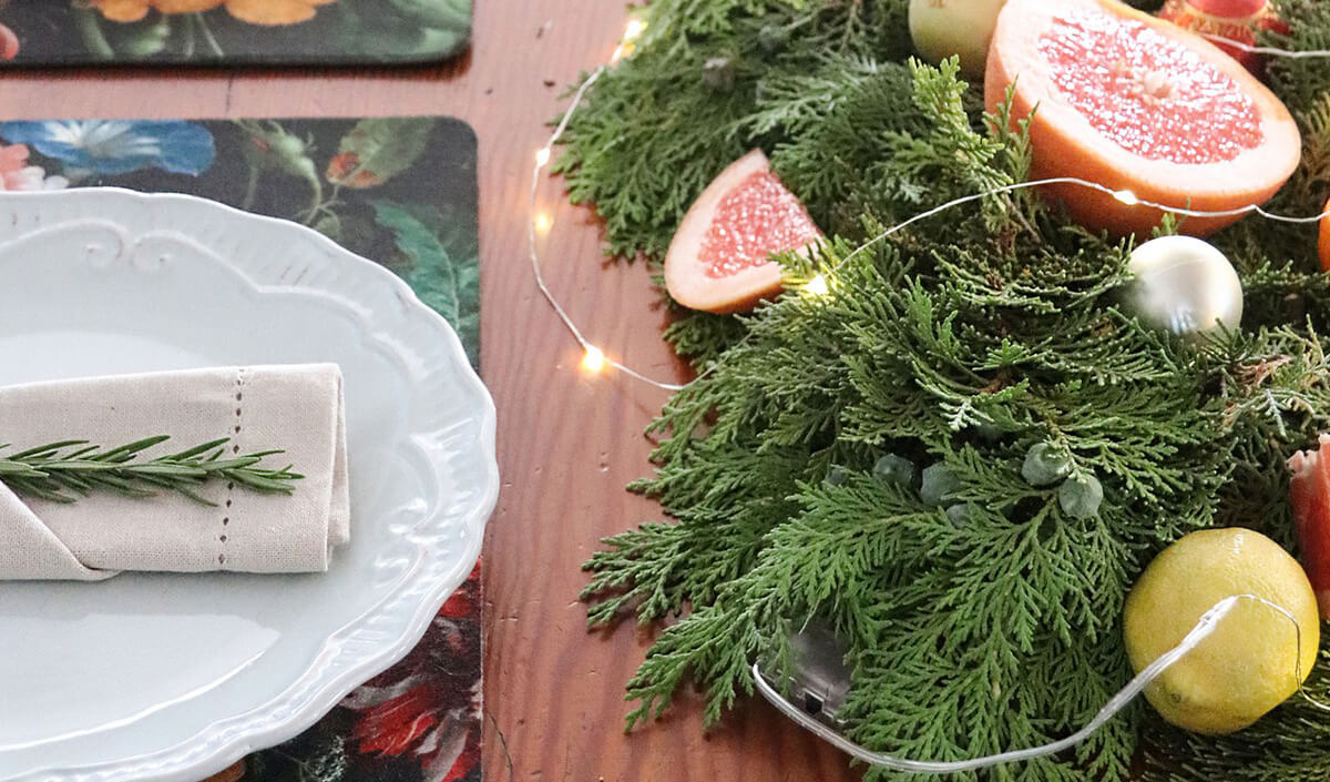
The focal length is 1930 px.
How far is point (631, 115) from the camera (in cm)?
80.0
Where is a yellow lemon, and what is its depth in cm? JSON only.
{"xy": [1237, 637], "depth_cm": 57.9}
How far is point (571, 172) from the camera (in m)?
0.791
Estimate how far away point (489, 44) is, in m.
0.846
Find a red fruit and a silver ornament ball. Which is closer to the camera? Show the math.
Red fruit: at (736, 240), depth ≈ 73.8 cm
Silver ornament ball: at (1185, 286), depth ≈ 62.7 cm
Comparison: 62.7 < 73.8
Closer: silver ornament ball
